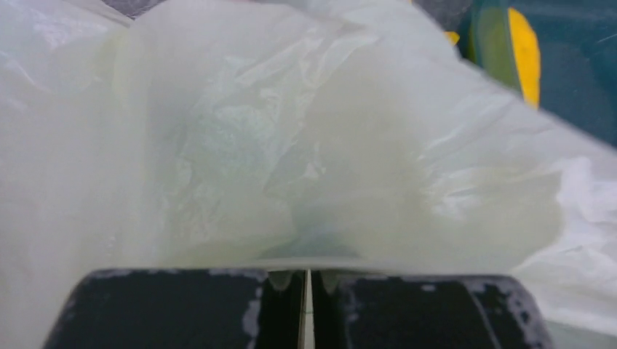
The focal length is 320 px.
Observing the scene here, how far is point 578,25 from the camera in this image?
388 mm

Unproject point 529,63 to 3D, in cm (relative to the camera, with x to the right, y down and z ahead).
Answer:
(19.4, -10.1, 28.1)

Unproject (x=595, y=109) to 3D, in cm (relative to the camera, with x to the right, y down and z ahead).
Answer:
(35.0, -8.3, 38.7)

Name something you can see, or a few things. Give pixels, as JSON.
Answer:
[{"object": "bag", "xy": [292, 145]}]

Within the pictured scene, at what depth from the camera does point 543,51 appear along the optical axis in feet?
1.215

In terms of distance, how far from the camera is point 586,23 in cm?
39.1

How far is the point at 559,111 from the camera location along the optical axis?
370mm

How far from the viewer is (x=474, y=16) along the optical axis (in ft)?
0.914

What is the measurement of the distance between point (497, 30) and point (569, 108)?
0.197 meters

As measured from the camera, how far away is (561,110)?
1.217 ft

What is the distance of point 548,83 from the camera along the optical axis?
1.210 ft

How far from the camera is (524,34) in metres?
0.284
